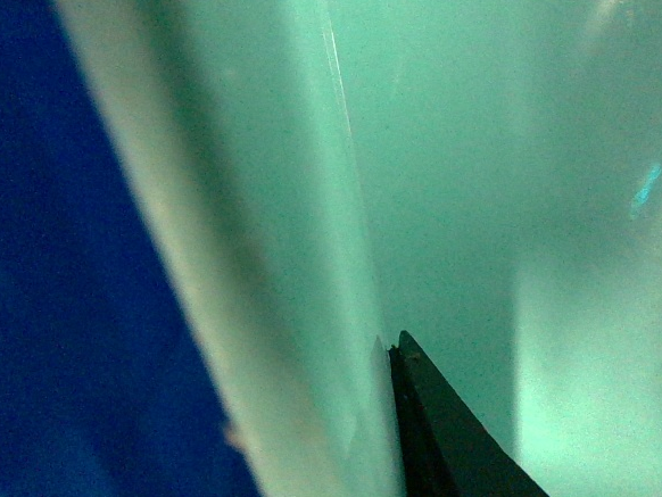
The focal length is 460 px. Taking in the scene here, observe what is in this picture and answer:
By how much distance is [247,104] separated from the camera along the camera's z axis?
0.082m

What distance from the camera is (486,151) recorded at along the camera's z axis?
0.368ft

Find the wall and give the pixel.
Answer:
[276,251]

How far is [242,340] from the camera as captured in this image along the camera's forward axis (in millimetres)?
69

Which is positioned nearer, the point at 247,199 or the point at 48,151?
the point at 247,199

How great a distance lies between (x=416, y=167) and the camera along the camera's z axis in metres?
0.113

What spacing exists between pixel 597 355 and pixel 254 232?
0.335 ft

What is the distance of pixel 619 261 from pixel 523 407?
0.049 m

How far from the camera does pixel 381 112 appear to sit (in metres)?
0.109

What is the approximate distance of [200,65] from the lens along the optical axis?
0.073m

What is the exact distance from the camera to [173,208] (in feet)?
0.276

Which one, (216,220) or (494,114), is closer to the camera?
(216,220)

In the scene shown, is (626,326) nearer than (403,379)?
No

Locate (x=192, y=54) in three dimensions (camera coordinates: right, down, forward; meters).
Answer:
(-0.021, -0.030, 0.071)

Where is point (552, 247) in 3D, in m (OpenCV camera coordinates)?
(0.057, 0.000, 0.118)

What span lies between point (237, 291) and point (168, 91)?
0.033m

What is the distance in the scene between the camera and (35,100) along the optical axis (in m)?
0.107

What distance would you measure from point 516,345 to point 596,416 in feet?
0.109
